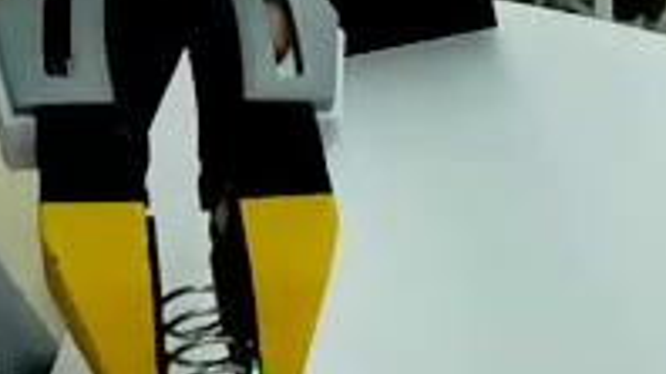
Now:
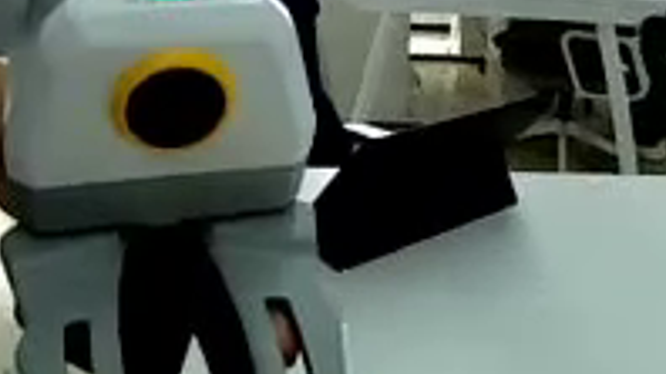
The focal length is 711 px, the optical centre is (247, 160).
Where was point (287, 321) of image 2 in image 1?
[282, 13]
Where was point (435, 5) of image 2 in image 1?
out of view
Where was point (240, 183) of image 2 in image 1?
out of view
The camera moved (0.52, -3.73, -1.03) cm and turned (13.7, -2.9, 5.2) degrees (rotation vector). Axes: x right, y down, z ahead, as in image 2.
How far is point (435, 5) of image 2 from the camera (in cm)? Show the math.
Same point in image 1: out of view, so can't triangulate
Estimated depth ≈ 200.8 cm
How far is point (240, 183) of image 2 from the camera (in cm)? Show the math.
Same point in image 1: out of view, so can't triangulate
Estimated depth ≈ 18.0 cm
